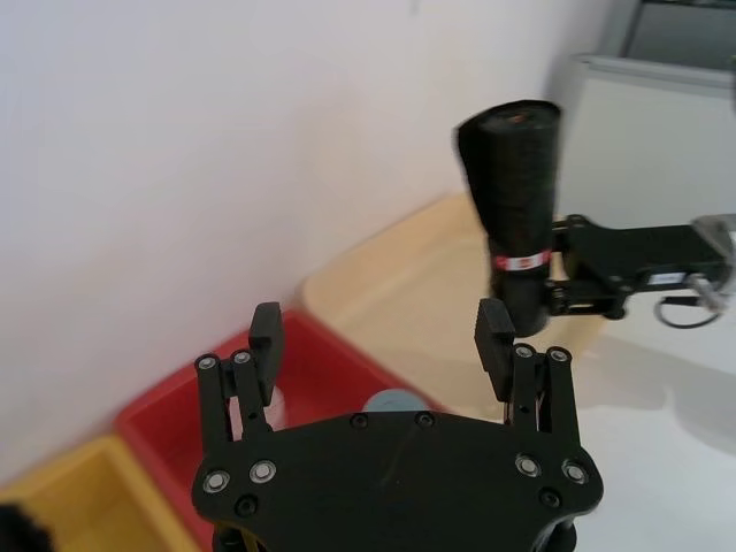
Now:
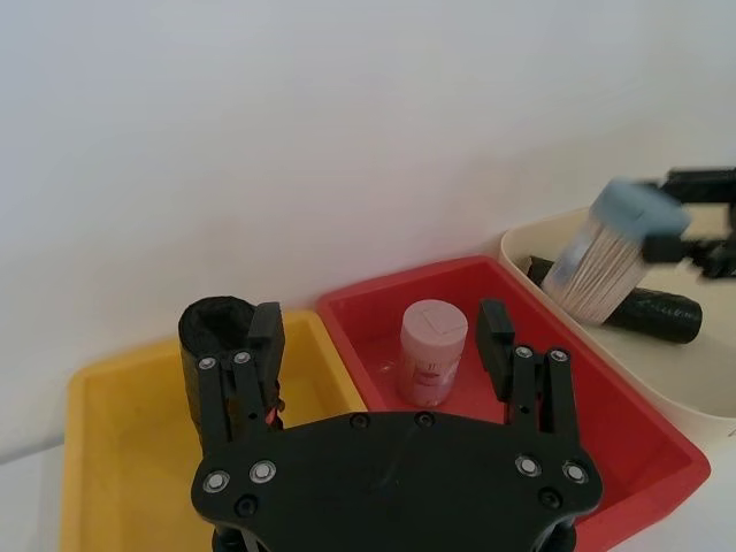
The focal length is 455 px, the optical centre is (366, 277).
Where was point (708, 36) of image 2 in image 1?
[438, 71]
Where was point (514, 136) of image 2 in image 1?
[287, 190]
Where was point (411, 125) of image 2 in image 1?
[166, 208]
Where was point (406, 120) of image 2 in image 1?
[158, 204]
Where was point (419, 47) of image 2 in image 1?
[149, 130]
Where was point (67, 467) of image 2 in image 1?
out of view
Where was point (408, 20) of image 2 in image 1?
[127, 105]
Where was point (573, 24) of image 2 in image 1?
[315, 79]
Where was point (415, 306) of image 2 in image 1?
hidden
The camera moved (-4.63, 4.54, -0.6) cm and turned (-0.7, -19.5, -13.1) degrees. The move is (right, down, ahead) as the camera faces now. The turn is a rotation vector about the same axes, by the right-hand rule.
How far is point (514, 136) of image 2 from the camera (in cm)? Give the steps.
Same point in image 1: (287, 190)
Lens distortion: small
Without the rotation = (287, 190) rotated by (0.7, 19.5, 13.1) degrees = (465, 186)
Disparity in y = 186 − 136 = 50 px
Pixels from centre = 186 − 277 = -91 px
Depth = (focal length × move down − pixels from centre × move ahead) ÷ disparity = (455 × 4.54 − (-91) × (-0.6)) ÷ 50 = (2065.7 − 54.6) ÷ 50 = 2011.1 ÷ 50 = 40.2 cm
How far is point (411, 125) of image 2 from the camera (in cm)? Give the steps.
Same point in image 1: (166, 208)
Lens distortion: small
Without the rotation = (166, 208) rotated by (0.7, 19.5, 13.1) degrees = (350, 184)
Disparity in x = 350 − 411 = -61 px
Pixels from centre = 350 − 366 = -16 px
Depth = (focal length × move right − pixels from centre × move ahead) ÷ disparity = (455 × (-4.63) − (-16) × (-0.6)) ÷ (-61) = (-2106.65 − 9.6) ÷ (-61) = -2116.25 ÷ (-61) = 34.7 cm
